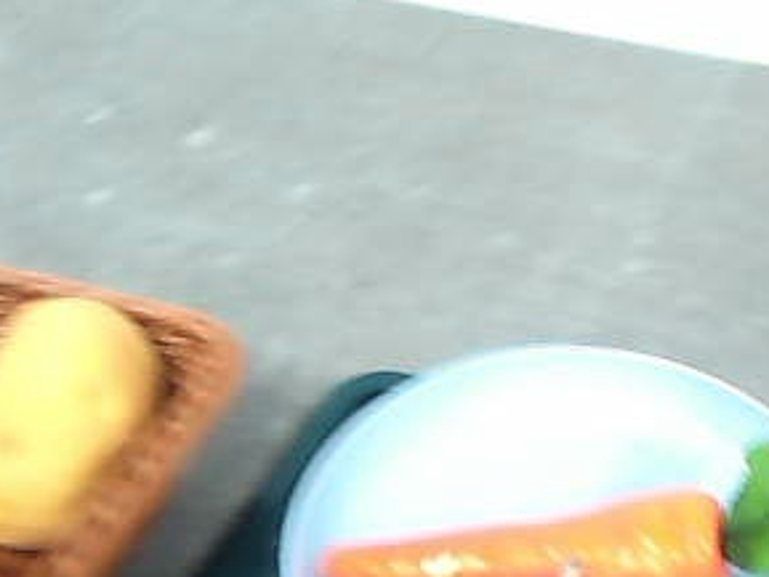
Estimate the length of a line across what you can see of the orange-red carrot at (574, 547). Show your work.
Actual span: about 13.1 cm
Edges: (339, 547), (722, 547)
Span in the image = 722 - 339 = 383 px
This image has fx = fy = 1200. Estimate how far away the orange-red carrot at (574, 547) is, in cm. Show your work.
Distance from the camera = focal length * actual span / span in the image = 1200 * 13.1 / 383 = 41.0 cm
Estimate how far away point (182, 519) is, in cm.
46.0
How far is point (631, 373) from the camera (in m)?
0.478
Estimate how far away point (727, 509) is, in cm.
43.2
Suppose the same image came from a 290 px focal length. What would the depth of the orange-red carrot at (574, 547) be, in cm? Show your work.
Distance from the camera = focal length * actual span / span in the image = 290 * 13.1 / 383 = 9.9 cm
